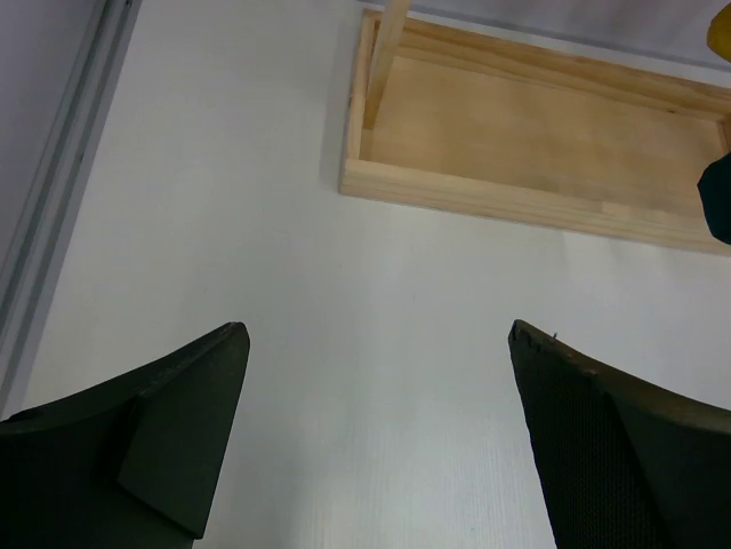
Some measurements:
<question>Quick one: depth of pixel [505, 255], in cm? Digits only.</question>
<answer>51.6</answer>
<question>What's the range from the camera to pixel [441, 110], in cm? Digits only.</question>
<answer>56.8</answer>
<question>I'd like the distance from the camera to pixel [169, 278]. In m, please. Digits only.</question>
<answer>0.440</answer>
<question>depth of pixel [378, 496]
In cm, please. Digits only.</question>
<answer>40.4</answer>
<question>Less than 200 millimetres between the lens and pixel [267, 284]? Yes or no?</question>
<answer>no</answer>
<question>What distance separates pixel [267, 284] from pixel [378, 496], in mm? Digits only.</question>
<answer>229</answer>
